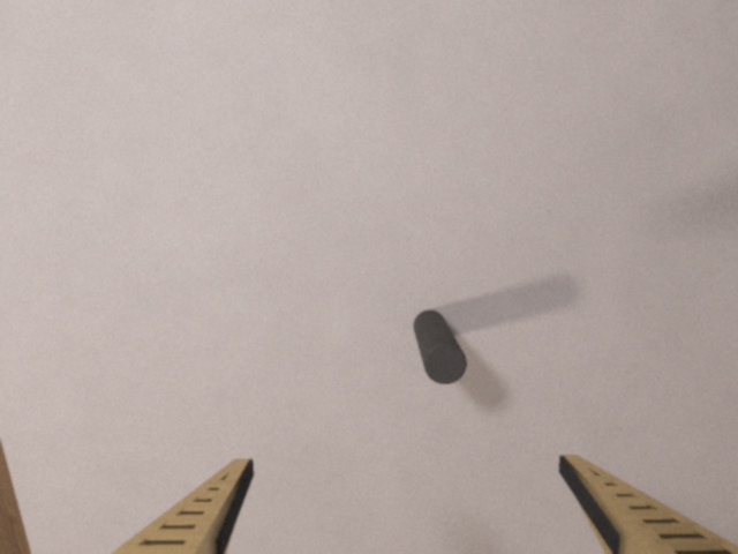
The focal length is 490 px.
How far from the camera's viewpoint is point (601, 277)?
1.007 ft

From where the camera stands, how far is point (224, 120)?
0.297 m

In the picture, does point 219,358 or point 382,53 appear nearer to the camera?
point 382,53

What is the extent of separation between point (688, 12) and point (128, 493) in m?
0.460

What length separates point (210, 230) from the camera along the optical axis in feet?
1.008

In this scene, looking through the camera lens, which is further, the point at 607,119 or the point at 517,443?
the point at 517,443

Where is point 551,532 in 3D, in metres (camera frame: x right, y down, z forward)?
(0.123, 0.172, 0.333)

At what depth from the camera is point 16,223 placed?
0.309 metres

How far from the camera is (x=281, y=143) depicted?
0.299 m

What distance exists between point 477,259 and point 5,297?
0.301m

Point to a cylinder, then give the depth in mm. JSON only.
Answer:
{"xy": [438, 347], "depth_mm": 236}

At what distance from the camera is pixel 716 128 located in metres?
0.293

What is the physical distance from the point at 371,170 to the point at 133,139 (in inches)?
5.75

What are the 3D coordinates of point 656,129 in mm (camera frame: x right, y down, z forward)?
(171, -87, 293)

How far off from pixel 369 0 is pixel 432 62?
0.051 meters

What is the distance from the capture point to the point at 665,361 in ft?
1.030

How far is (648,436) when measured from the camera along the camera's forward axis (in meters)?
0.322
